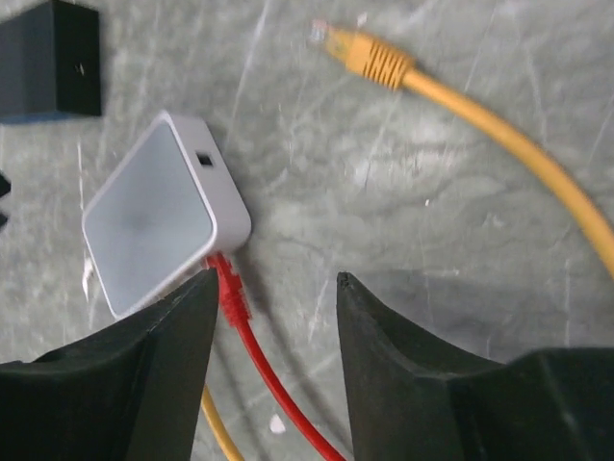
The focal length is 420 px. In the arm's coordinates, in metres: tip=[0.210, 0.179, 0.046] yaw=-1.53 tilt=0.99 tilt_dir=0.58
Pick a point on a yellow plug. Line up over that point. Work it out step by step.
Yellow plug: at (371, 59)
Going straight down, the gripper lands at: (326, 268)
Gap right in the picture ≈ 0.025 m
Gap up in the picture ≈ 0.078 m
Picture right, in the arm's axes = (cos(yaw), sin(yaw)) = (cos(-1.53), sin(-1.53)) = (0.041, -0.999)
Picture up, in the arm's axes = (-sin(yaw), cos(yaw)) = (0.999, 0.041)
Move = gap right * picture right + gap up * picture up = 0.025 * (0.041, -0.999) + 0.078 * (0.999, 0.041) = (0.079, -0.022) m
Target = tip + move = (0.210, 0.179) + (0.079, -0.022) = (0.289, 0.157) m
Length of the move = sqrt(0.079^2 + (-0.022)^2) = 0.082 m
Already lined up (within 0.02 m)? 0.082 >= 0.02, so no
